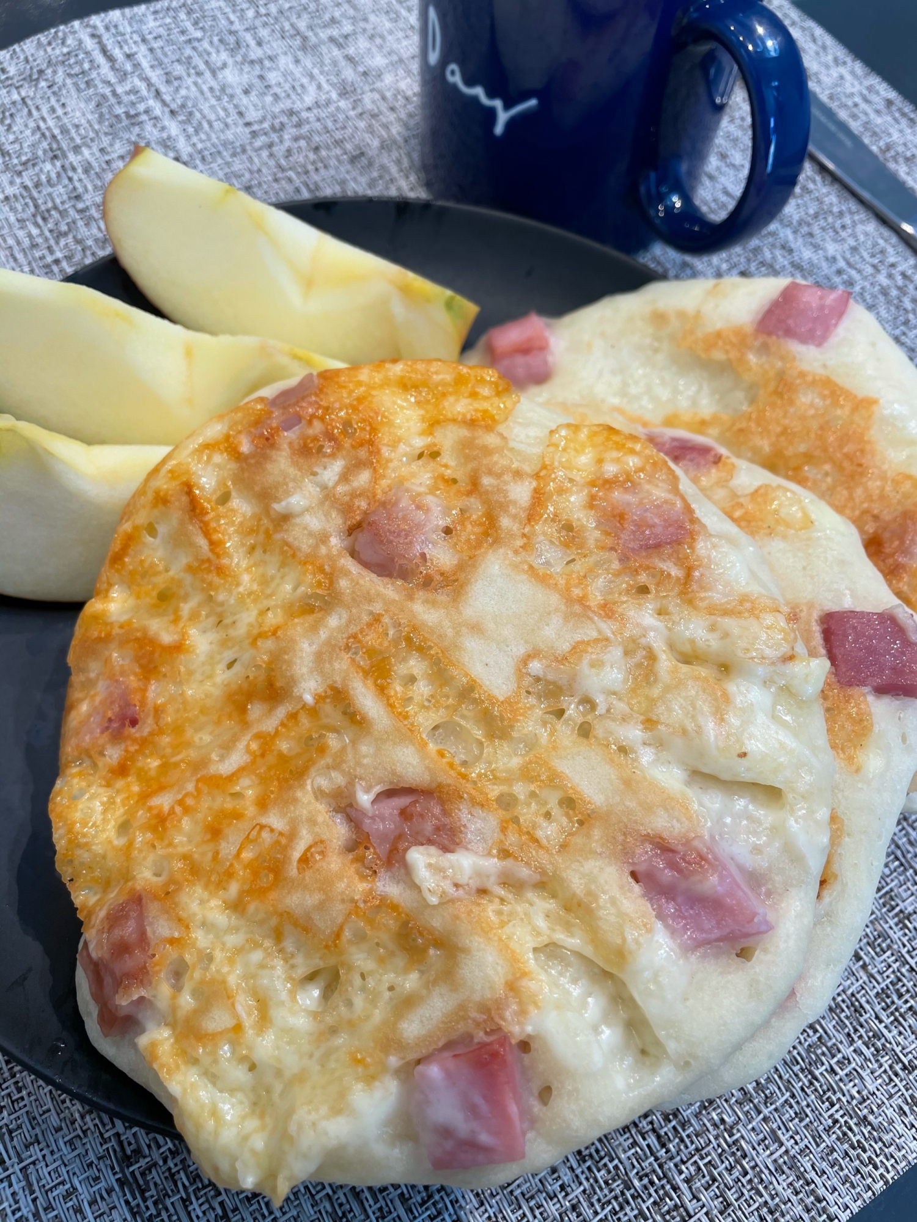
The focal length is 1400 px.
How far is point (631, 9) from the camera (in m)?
0.221
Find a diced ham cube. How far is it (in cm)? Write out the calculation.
Location: (118, 968)
Endpoints: (117, 1034), (121, 899)
Span in the image = sqrt((121 - 117)^2 + (1034 - 899)^2) = 135 px
Real span ≈ 1.8 cm
Distance from the camera = focal length * real span / span in the image = 1400 * 1.8 / 135 = 18.7 cm
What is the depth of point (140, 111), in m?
0.298
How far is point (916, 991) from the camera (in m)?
0.223
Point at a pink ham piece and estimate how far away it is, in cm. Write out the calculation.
Location: (698, 893)
Endpoints: (637, 854), (765, 932)
Span in the image = sqrt((765 - 637)^2 + (932 - 854)^2) = 150 px
Real span ≈ 1.9 cm
Distance from the camera = focal length * real span / span in the image = 1400 * 1.9 / 150 = 17.7 cm
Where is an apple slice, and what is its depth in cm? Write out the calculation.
Location: (269, 271)
Endpoints: (104, 209), (460, 344)
Span in the image = sqrt((460 - 104)^2 + (344 - 209)^2) = 381 px
Real span ≈ 6.6 cm
Distance from the camera = focal length * real span / span in the image = 1400 * 6.6 / 381 = 24.3 cm
